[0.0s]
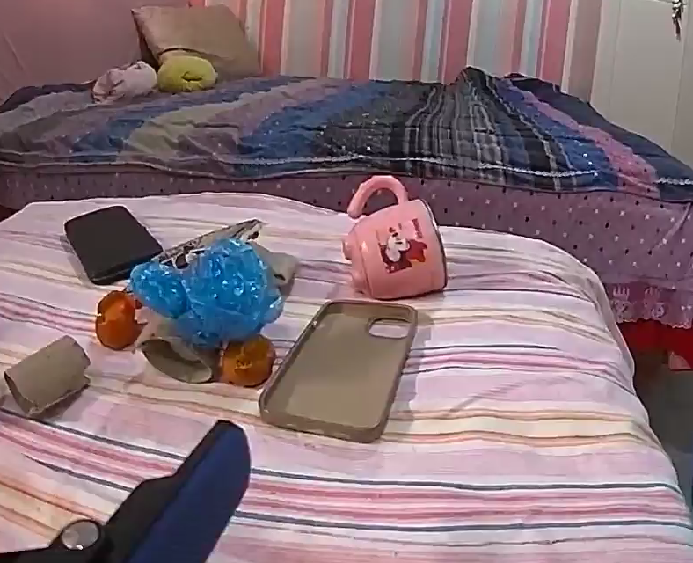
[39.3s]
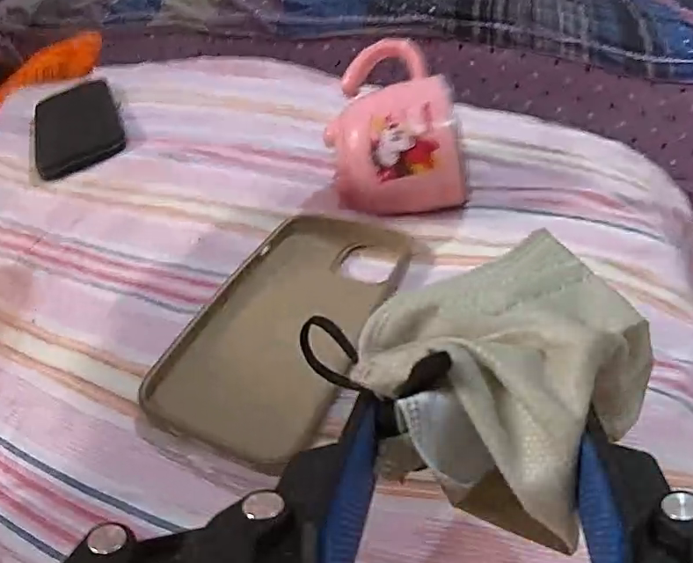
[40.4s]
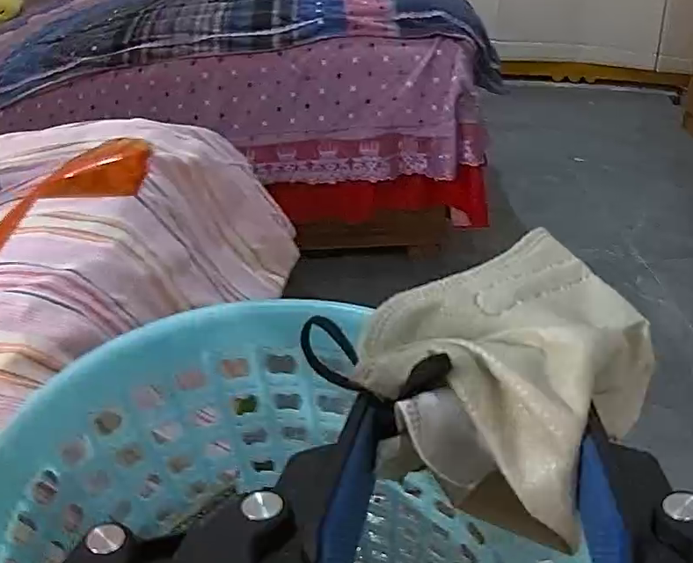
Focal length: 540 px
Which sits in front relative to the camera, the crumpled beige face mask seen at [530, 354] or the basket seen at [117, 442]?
the crumpled beige face mask
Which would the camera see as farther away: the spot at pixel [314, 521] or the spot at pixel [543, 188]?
the spot at pixel [543, 188]
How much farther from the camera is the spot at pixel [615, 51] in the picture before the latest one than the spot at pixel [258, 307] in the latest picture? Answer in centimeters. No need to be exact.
45cm
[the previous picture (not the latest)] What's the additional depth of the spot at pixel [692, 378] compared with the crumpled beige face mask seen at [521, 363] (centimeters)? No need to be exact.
approximately 11cm
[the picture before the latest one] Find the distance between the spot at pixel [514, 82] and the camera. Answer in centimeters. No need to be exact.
approximately 78cm
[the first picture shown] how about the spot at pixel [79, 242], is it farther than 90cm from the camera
no
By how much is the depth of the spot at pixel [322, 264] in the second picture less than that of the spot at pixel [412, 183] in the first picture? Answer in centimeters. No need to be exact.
71cm
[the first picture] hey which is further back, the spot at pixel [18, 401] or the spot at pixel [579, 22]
the spot at pixel [579, 22]
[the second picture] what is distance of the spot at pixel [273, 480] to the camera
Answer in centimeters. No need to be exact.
approximately 19cm
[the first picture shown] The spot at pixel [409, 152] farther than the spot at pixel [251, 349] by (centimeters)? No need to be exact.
approximately 68cm
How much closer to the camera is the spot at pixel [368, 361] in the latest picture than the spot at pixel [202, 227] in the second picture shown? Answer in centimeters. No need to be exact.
19cm
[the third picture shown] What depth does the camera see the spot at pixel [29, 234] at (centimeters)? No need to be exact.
approximately 33cm
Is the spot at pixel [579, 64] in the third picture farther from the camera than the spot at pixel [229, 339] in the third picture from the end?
yes
